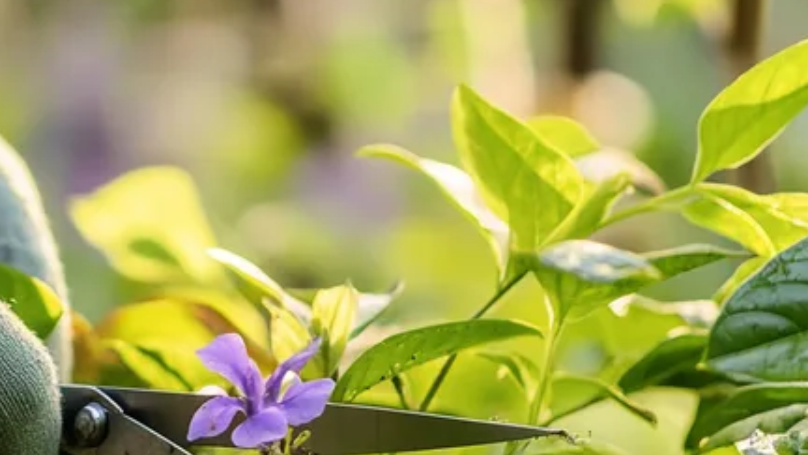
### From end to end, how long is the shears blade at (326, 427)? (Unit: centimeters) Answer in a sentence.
From one end to the other, the shears blade at (326, 427) is roughly 10.4 cm.

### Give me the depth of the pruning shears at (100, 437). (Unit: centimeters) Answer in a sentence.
The estimated depth of the pruning shears at (100, 437) from the camera is 49.5 cm.

